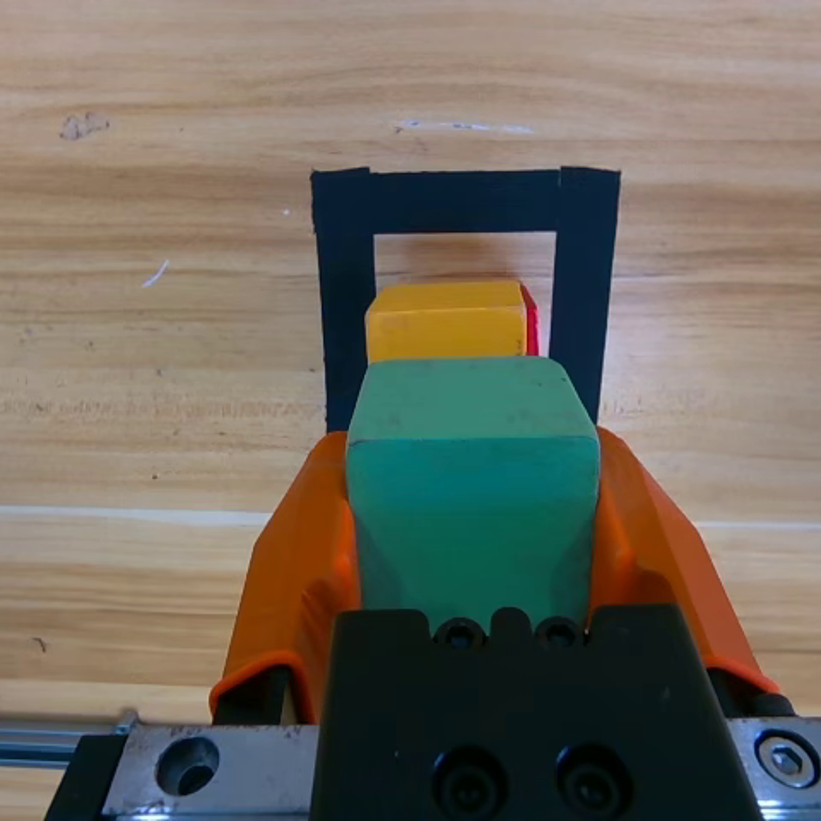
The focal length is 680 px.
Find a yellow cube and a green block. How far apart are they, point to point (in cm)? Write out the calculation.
Yellow cube: pixel (445, 320), depth ≈ 16.2 cm
Green block: pixel (471, 452), depth ≈ 11.4 cm
Gap in the image plane ≈ 2.9 cm
Depth gap = 16.2 − 11.4 = 4.8 cm
Distance = √(gap in the image plane² + depth gap²) = √(2.9² + 4.8²) = 5.6 cm
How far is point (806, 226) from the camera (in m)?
0.224
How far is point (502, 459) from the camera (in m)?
0.115
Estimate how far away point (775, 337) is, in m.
0.238
